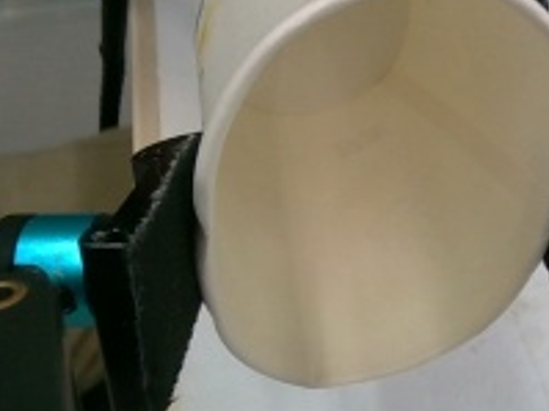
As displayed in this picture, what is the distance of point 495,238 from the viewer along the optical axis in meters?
0.11

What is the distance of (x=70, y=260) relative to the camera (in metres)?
0.08

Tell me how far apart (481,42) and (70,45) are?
1549 millimetres

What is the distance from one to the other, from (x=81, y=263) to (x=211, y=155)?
21mm

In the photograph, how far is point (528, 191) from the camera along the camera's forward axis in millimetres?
101

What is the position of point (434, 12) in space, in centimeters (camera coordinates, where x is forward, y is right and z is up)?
(11.5, 3.1, 3.8)

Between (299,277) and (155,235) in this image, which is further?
(299,277)

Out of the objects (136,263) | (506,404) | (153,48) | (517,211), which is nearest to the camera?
(136,263)

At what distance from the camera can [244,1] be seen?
9.1 centimetres

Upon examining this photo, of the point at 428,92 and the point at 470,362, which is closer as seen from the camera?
the point at 428,92

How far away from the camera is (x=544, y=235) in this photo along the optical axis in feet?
0.33

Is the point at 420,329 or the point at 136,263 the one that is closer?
the point at 136,263

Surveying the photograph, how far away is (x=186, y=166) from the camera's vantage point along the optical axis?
0.289 feet

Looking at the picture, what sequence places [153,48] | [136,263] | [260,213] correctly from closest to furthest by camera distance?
[136,263] < [260,213] < [153,48]

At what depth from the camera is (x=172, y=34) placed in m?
0.37

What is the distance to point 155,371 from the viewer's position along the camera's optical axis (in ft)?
0.26

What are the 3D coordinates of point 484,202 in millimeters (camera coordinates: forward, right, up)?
(111, 40, 1)

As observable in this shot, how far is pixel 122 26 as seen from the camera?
1.340 ft

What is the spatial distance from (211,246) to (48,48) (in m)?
1.56

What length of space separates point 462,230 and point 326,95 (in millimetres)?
56

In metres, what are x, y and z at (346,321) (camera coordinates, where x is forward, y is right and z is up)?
(0.114, 0.014, -0.022)

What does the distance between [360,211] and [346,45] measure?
0.139 feet
